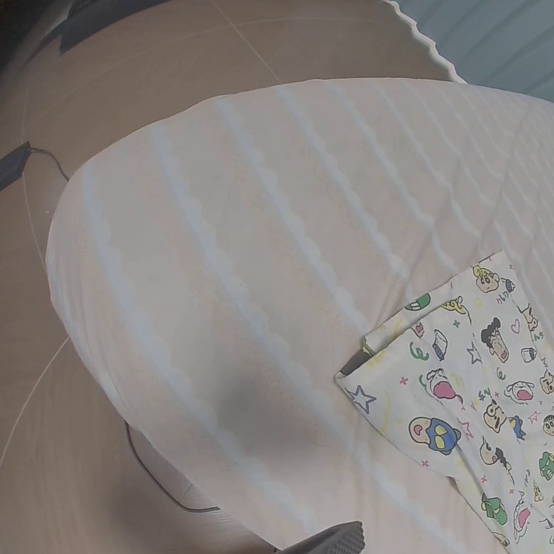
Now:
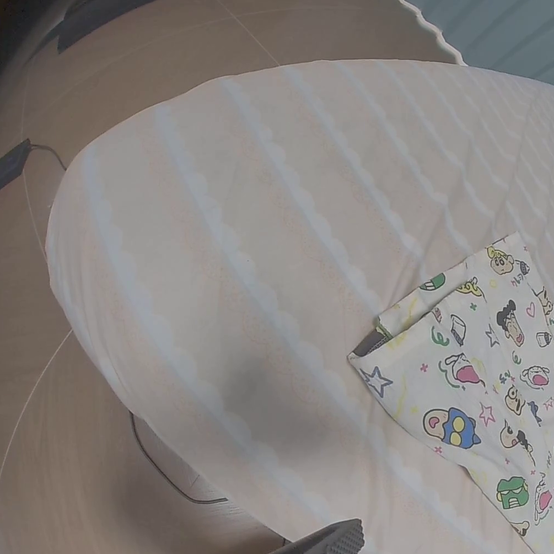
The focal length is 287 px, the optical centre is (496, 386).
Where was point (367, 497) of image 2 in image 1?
[354, 509]
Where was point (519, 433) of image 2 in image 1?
[497, 451]
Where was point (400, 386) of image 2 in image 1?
[384, 401]
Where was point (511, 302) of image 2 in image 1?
[496, 320]
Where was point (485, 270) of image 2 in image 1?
[470, 289]
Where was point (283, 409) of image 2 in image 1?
[274, 426]
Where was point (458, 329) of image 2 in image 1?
[440, 344]
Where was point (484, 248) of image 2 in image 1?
[470, 267]
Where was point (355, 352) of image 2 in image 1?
[342, 371]
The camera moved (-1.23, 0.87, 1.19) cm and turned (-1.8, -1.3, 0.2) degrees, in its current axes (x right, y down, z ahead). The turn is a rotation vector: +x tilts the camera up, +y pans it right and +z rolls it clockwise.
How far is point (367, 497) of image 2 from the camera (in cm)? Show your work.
Same point in image 1: (354, 509)
Lens distortion: too large to triangulate
Estimated depth ≈ 22.9 cm
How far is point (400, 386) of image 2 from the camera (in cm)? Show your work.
Same point in image 1: (384, 401)
Lens distortion: small
Without the rotation = (384, 401) rotated by (1.8, 1.3, -0.2) degrees = (392, 392)
Shift in x = 392 - 400 = -8 px, too small to triangulate
Estimated depth ≈ 23.0 cm
